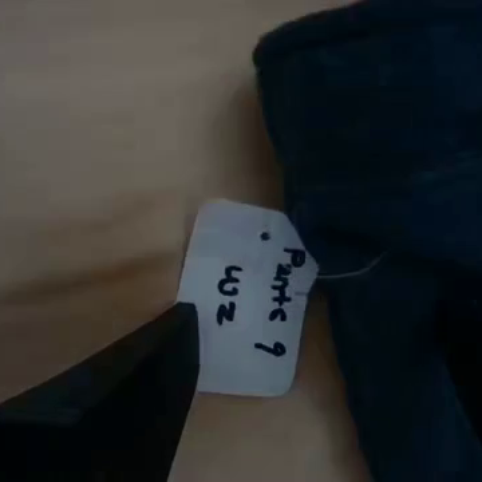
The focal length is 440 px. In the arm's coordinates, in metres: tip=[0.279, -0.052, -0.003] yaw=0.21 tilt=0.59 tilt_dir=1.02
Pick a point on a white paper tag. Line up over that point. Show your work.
White paper tag: at (252, 315)
Spot straight below the gripper: (327, 320)
Offset right in the image ≈ -0.018 m
Offset up in the image ≈ 0.002 m
Image right, in the arm's axes = (cos(yaw), sin(yaw)) = (cos(0.21), sin(0.21)) = (0.978, 0.208)
Image up, in the arm's axes = (-sin(yaw), cos(yaw)) = (-0.208, 0.978)
Move = offset right · image right + offset up · image up = -0.018 · (0.978, 0.208) + 0.002 · (-0.208, 0.978) = (-0.018, -0.002) m
Target = tip + move = (0.279, -0.052) + (-0.018, -0.002) = (0.261, -0.054) m
Length of the move = √((-0.018)² + (-0.002)²) = 0.018 m
Lined up to begin with (within 0.02 m)? 0.018 < 0.02, so yes
